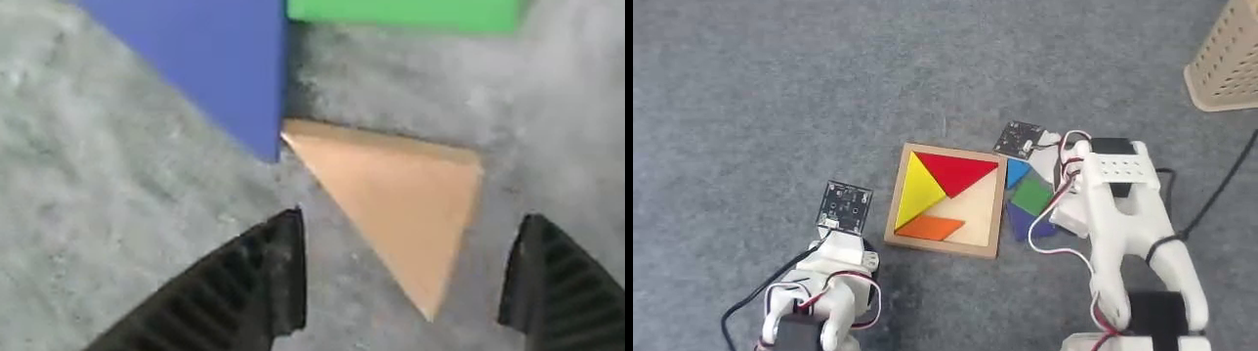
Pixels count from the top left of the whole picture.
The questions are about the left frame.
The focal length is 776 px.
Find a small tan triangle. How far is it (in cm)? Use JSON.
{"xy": [396, 196], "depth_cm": 13.3}
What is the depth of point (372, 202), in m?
0.133
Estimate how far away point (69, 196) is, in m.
0.139
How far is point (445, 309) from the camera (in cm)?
15.0
